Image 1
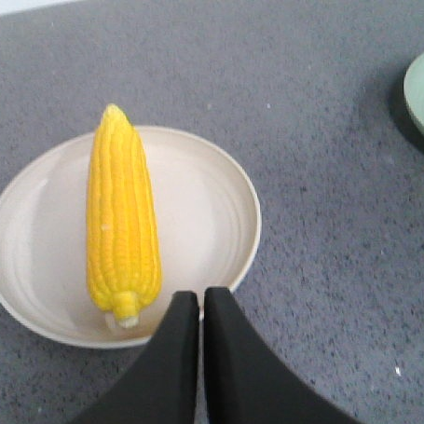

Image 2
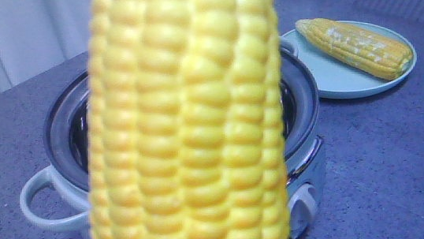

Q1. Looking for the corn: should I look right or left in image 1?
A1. left

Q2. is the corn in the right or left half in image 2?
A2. right

